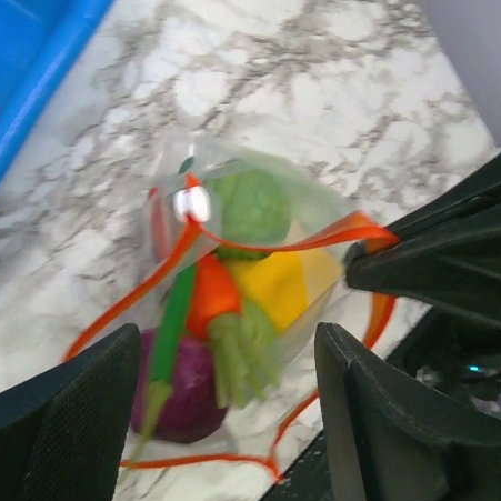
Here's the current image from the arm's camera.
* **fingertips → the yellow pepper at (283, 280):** 9.5 inches
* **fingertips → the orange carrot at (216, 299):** 5.5 inches
